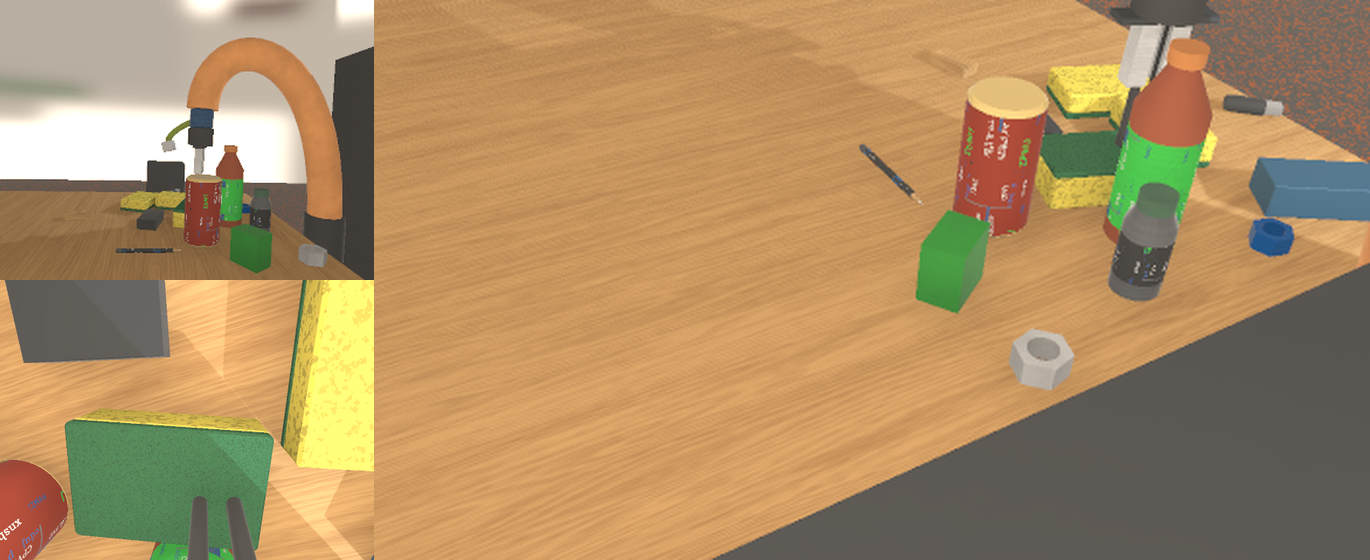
Operator: What margin of depth does point (329, 510) have over the block seen at (90, 316), in inches?
Robot: Roughly 1.3 in.
Operator: Depth reading at point (238, 481), in inches?
Robot: Roughly 4.8 in.
Operator: What is the depth value of the sponge seen at (164, 473), in inches?
Robot: Roughly 4.9 in.
Operator: Taking depth into account, what's the distance between the block seen at (90, 316) and point (306, 438), in inches?
Robot: Roughly 4.9 in.
Operator: depth from camera for point (231, 317)
I need it in inches.
Robot: Roughly 5.5 in.
Operator: Between the sponge seen at (164, 473) and point (231, 317), how far is it, in inches?
Robot: Roughly 3.7 in.
